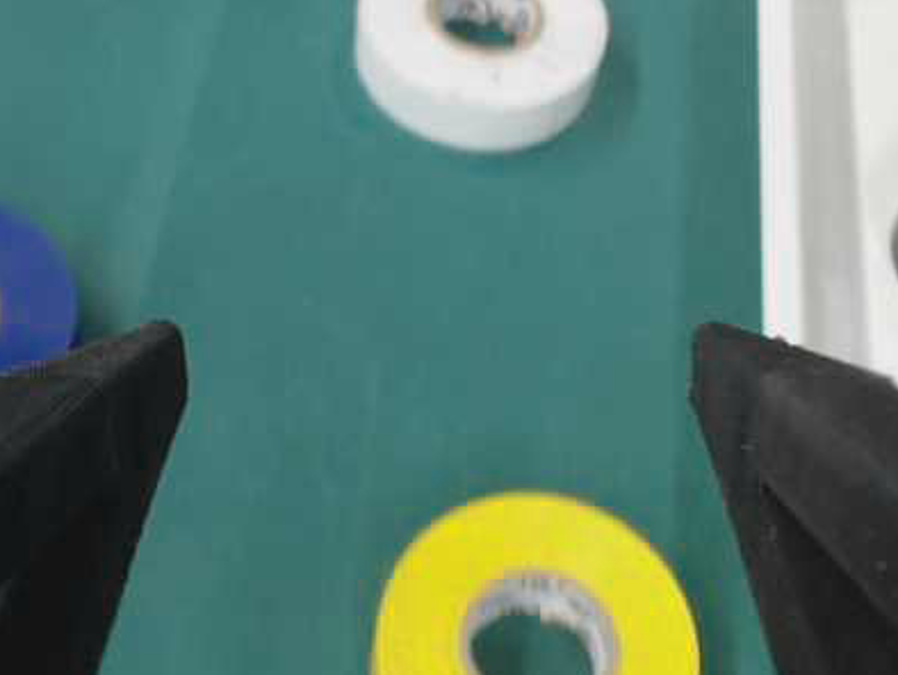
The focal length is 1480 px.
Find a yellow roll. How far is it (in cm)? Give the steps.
Position in the image: (539, 644)
Endpoints: (374, 641), (696, 641)
Apparent size = 696 - 374 = 322 px
Physical size ~ 7.2 cm
Distance from the camera = focal length * physical size / apparent size = 1480 * 7.2 / 322 = 33.1 cm
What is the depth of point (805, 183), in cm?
43.1
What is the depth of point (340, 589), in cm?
34.7
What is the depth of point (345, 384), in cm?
37.8
